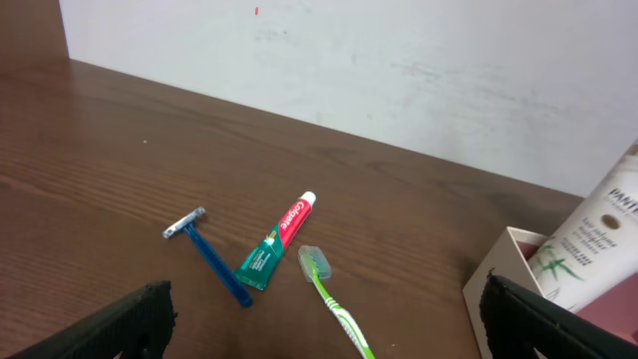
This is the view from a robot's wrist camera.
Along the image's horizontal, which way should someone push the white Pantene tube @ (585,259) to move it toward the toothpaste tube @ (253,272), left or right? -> left
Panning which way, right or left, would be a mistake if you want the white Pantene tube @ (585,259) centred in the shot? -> left
